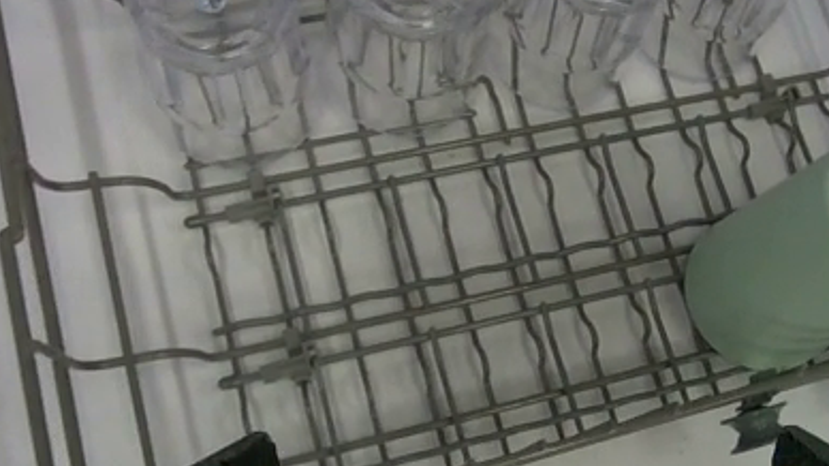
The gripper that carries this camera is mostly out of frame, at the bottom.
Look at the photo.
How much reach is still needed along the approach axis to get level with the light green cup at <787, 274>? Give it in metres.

0.17 metres

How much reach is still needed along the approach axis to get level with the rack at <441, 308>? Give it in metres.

0.20 metres

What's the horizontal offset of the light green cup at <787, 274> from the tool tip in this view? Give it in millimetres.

right by 112 millimetres

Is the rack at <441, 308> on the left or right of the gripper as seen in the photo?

left

